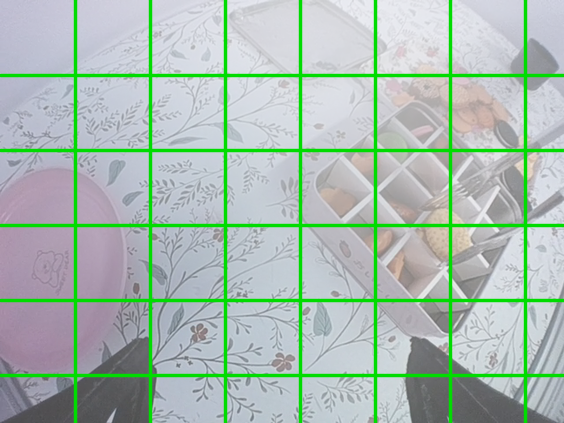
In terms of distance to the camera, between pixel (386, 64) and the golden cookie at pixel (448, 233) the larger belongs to pixel (386, 64).
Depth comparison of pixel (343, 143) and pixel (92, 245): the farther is pixel (343, 143).
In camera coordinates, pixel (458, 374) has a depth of 6 centimeters.
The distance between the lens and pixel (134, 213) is 27 centimeters.
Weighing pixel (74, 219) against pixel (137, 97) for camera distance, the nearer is pixel (74, 219).
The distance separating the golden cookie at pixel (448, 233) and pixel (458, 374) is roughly 19 centimeters.
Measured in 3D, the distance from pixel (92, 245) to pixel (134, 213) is 5 centimeters.
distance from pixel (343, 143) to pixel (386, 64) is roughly 17 centimeters
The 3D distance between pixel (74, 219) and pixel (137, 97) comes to 16 centimeters.
